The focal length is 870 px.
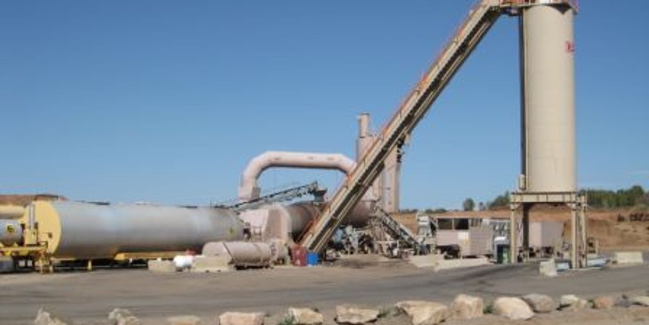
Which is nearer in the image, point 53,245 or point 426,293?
point 426,293

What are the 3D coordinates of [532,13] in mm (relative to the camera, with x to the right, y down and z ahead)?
(11469, -8229, 48344)

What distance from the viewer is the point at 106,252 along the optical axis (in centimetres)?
4406

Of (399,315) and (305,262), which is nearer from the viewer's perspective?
(399,315)

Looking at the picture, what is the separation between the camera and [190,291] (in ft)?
105

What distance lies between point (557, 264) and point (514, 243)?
201 inches

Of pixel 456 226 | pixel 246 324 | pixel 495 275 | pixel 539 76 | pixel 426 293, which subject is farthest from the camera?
pixel 456 226

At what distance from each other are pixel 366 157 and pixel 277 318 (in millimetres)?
29707

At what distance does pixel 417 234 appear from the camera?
213ft

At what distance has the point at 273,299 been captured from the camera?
2791cm

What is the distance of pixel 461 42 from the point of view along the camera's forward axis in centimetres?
4769

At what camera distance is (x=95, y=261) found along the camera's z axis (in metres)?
45.5

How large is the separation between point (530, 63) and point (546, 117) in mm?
3102

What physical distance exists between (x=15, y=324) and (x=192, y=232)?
92.6 ft

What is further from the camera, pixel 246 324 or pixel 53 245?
pixel 53 245

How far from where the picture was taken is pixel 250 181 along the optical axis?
6475 cm

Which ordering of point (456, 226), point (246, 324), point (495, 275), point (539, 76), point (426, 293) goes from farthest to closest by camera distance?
point (456, 226), point (539, 76), point (495, 275), point (426, 293), point (246, 324)

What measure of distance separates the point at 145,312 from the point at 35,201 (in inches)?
913

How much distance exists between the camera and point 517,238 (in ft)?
179

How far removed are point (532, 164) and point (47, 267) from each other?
86.2ft

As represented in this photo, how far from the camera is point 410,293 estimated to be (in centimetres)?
3062

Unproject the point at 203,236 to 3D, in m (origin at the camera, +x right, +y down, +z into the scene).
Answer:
(-6.79, 4.15, 49.00)

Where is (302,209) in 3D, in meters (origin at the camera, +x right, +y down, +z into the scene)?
(-1.41, 3.07, 56.72)
